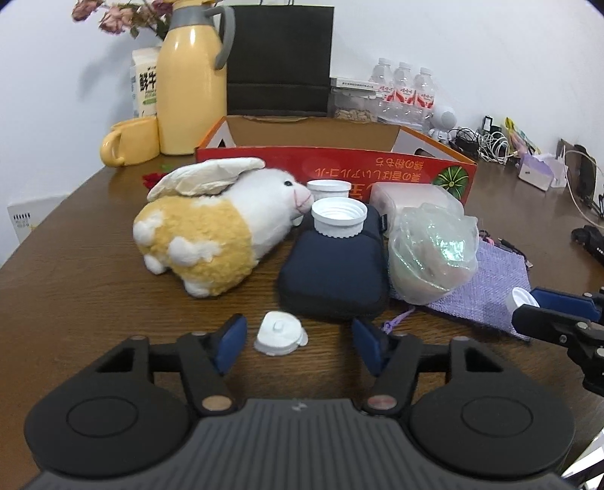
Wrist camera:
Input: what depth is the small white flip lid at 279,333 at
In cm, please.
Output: 15.5
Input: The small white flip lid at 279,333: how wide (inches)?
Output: 1.1
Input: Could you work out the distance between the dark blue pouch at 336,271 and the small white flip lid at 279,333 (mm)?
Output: 53
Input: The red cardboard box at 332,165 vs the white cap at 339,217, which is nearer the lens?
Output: white cap
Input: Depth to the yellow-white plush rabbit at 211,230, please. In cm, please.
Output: 15.9
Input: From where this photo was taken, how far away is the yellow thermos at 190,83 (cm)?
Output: 39.2
